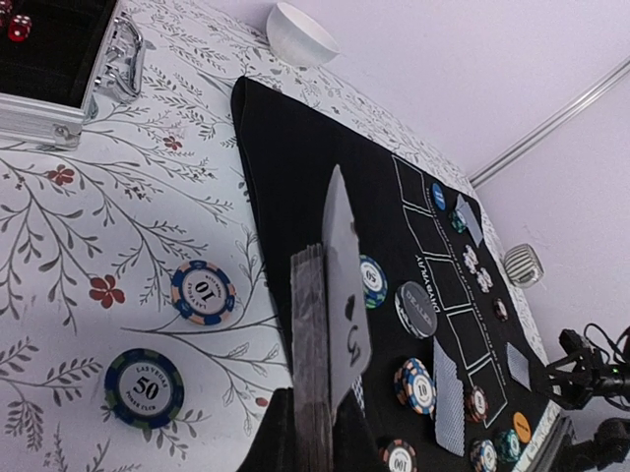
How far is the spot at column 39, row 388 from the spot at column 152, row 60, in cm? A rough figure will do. 28
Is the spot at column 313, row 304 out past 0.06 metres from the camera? yes
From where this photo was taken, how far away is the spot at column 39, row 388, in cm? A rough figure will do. 10
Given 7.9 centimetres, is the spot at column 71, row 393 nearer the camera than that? no
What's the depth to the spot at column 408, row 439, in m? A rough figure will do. 0.22
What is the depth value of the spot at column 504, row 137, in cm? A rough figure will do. 81
